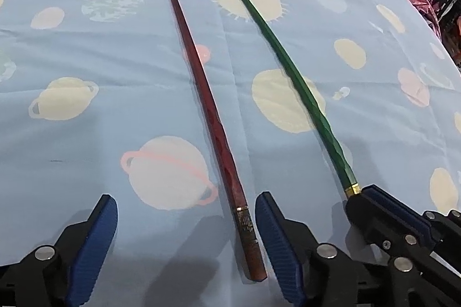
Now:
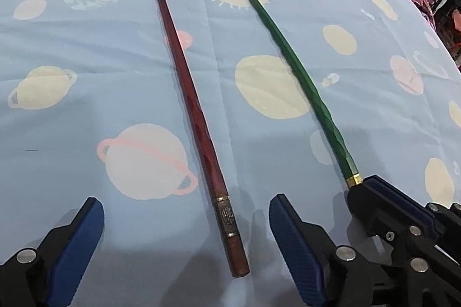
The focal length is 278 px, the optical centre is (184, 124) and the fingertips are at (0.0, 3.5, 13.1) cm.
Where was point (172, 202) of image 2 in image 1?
[193, 212]
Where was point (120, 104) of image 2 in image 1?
[142, 117]
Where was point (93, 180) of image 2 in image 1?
[114, 189]
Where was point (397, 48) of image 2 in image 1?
[405, 61]
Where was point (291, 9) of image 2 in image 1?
[303, 23]
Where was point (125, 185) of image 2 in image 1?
[147, 196]
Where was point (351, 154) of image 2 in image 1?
[350, 165]
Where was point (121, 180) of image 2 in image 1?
[143, 190]
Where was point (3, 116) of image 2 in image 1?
[24, 126]
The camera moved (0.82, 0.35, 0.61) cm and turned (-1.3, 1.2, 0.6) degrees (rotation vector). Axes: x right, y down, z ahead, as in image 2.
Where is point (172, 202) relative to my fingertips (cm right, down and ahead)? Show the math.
Same point in image 1: (193, 212)
Lens distortion: small
With the camera's turn undone = (193, 212) rotated by (1.3, -1.2, -0.6) degrees = (188, 205)
Disparity in x = 188 − 172 = 16 px
Pixels from centre = 188 − 184 = 4 px
Depth = (focal length × move right − pixels from centre × move ahead) ÷ disparity = (278 × 0.82 − 4 × 0.61) ÷ 16 = (227.96 − 2.44) ÷ 16 = 225.52 ÷ 16 = 14.1 cm
Right of the camera = (x − centre x) × depth ÷ focal length = (172 − 184) × 14.1 ÷ 278 = -0.6 cm
Down from the camera = (y − centre y) × depth ÷ focal length = (202 − 124) × 14.1 ÷ 278 = 4.0 cm
From the fingertips = (right, down, depth) − fingertips = (-0.6, 4.0, 14.1) − (0.0, 3.5, 13.1) = (-0.6, 0.5, 1.0) cm
If I closed now, would that point be between the fingertips? maybe
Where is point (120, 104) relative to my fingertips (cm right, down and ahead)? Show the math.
Same point in image 1: (142, 117)
Lens distortion: small
With the camera's turn undone = (142, 117) rotated by (1.3, -1.2, -0.6) degrees = (136, 111)
Disparity in x = 136 − 120 = 16 px
Pixels from centre = 136 − 184 = -48 px
Depth = (focal length × move right − pixels from centre × move ahead) ÷ disparity = (278 × 0.82 − (-48) × 0.61) ÷ 16 = (227.96 − (-29.28)) ÷ 16 = 257.24 ÷ 16 = 16.1 cm
Right of the camera = (x − centre x) × depth ÷ focal length = (120 − 184) × 16.1 ÷ 278 = -3.7 cm
Down from the camera = (y − centre y) × depth ÷ focal length = (104 − 124) × 16.1 ÷ 278 = -1.2 cm
From the fingertips = (right, down, depth) − fingertips = (-3.7, -1.2, 16.1) − (0.0, 3.5, 13.1) = (-3.7, -4.7, 3.0) cm
If I closed now, would that point be between the fingertips? no
